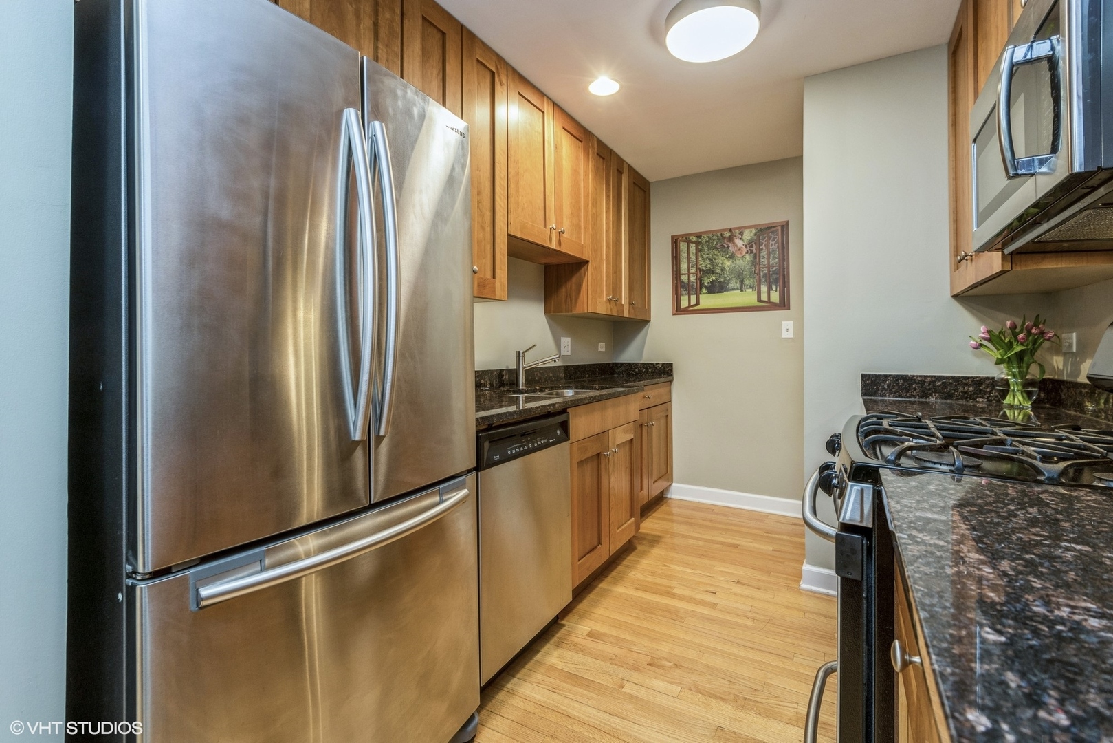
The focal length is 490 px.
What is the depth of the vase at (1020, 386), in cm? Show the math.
Endpoints: (1017, 362), (1017, 409)
Physical span ≈ 17.3 cm
Span in pixels = 409 - 362 = 47 px
Depth = focal length · physical span / span in pixels = 490 · 17.3 / 47 = 180.4 cm
